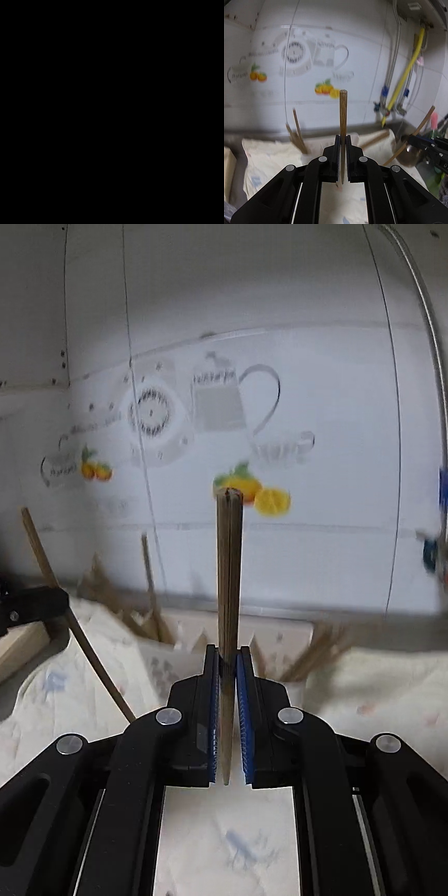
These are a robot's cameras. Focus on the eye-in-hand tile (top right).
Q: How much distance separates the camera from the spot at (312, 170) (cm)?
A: 6.4 cm
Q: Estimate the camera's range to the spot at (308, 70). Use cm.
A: 30.3 cm
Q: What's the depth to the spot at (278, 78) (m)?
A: 0.283 m
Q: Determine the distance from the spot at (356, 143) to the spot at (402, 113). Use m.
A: 0.291 m
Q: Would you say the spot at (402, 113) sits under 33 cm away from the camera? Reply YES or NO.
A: NO
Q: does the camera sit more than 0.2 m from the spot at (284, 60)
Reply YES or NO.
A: YES
